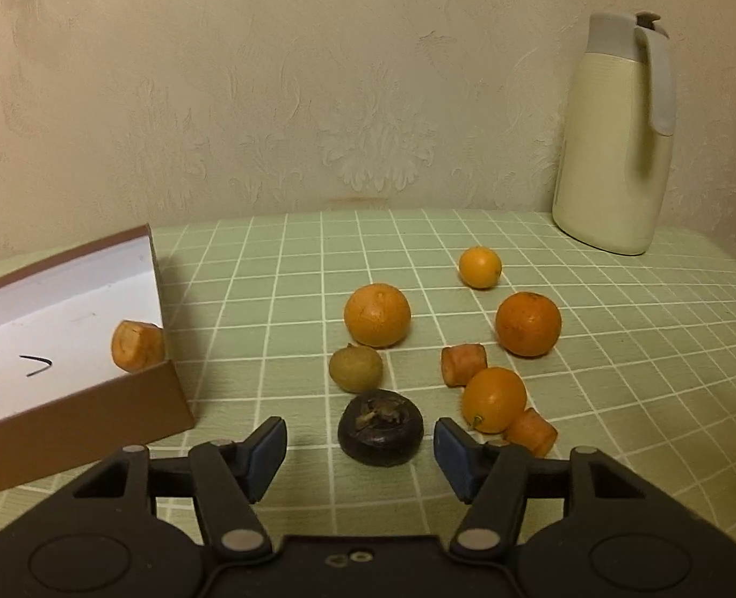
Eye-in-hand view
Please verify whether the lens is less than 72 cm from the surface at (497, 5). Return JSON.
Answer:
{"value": true}
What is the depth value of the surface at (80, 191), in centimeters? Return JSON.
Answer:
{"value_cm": 39.8}
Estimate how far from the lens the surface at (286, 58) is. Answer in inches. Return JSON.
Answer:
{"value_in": 14.5}
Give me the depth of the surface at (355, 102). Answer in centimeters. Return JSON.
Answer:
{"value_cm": 40.6}
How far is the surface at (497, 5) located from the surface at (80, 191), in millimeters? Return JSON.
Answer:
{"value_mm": 549}
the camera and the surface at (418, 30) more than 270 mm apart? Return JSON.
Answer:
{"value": true}
